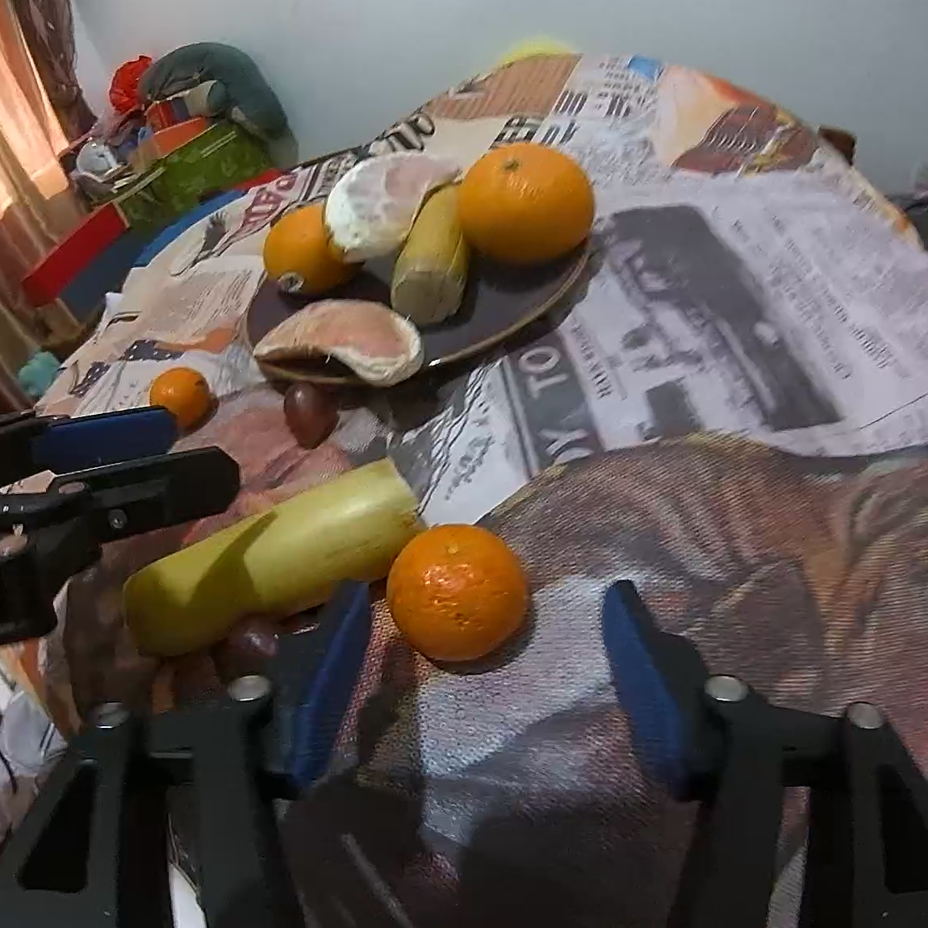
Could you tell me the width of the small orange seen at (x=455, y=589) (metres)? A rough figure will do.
0.04 metres
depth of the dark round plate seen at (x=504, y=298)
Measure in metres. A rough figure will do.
0.23 metres
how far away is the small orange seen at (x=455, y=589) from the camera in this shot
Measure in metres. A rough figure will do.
0.12 metres
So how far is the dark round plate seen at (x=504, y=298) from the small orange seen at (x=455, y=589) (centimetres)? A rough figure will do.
16 centimetres
